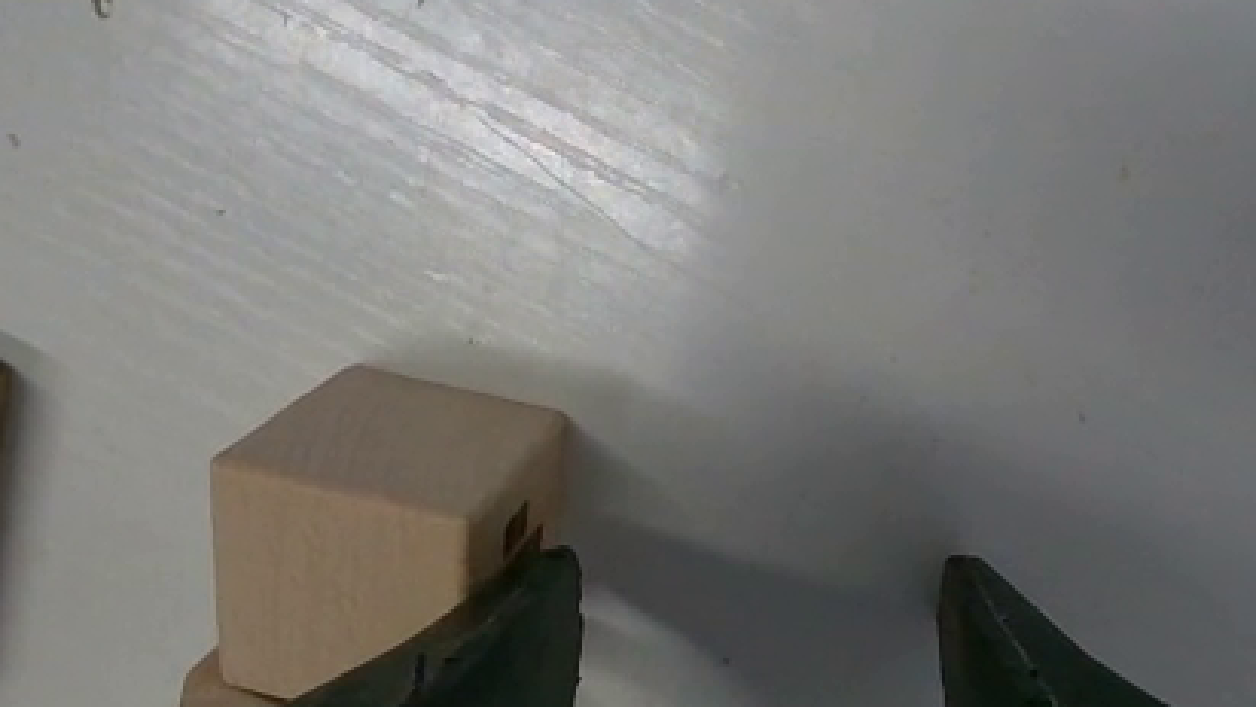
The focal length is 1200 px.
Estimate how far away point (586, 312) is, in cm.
14.4
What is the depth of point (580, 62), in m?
0.132
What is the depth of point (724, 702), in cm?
16.3
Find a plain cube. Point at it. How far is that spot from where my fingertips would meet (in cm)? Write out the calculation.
Where the fingertips would meet: at (755, 584), depth ≈ 14.9 cm
Plain cube: at (391, 489), depth ≈ 12.8 cm
Ahead = object depth − fingertip depth = 12.8 − 14.9 = -2.1 cm
Right of the fingertips ≈ -3.8 cm
Down from the fingertips ≈ -1.3 cm
Total distance = √(ahead² + right² + down²) = √((-2.1)² + (-3.8)² + (-1.3)²) = 4.5 cm
